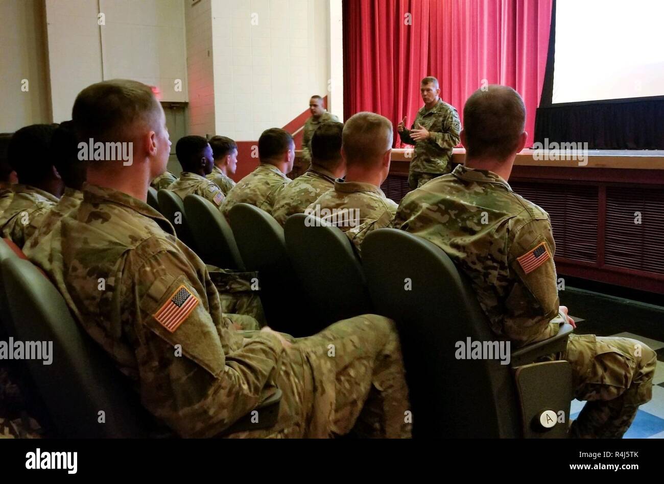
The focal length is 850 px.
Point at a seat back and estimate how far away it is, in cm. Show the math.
Pixel: (437, 336)
Edge pixels: (385, 229), (487, 435)
Size in pixels = √((487 − 385)² + (435 − 229)²) = 230 px
Physical size ≈ 60.8 cm
Distance from the camera = focal length × physical size ÷ size in pixels = 850 × 60.8 ÷ 230 = 224.7 cm
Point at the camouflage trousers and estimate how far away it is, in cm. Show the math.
Pixel: (342, 384)
Edge pixels: (228, 437), (401, 356)
Size in pixels = √((401 − 228)² + (437 − 356)²) = 191 px
Physical size ≈ 49.7 cm
Distance from the camera = focal length × physical size ÷ size in pixels = 850 × 49.7 ÷ 191 = 221.2 cm
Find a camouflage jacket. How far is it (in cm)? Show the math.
Pixel: (157, 313)
Edge pixels: (70, 213), (243, 414)
Size in pixels = √((243 − 70)² + (414 − 213)²) = 265 px
Physical size ≈ 60.6 cm
Distance from the camera = focal length × physical size ÷ size in pixels = 850 × 60.6 ÷ 265 = 194.4 cm
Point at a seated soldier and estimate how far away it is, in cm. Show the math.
Pixel: (192, 310)
Edge pixels: (73, 117), (407, 435)
Size in pixels = √((407 − 73)² + (435 − 117)²) = 461 px
Physical size ≈ 110.0 cm
Distance from the camera = focal length × physical size ÷ size in pixels = 850 × 110.0 ÷ 461 = 202.8 cm
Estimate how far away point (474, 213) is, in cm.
233.3
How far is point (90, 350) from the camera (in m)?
1.891
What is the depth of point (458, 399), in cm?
226.2
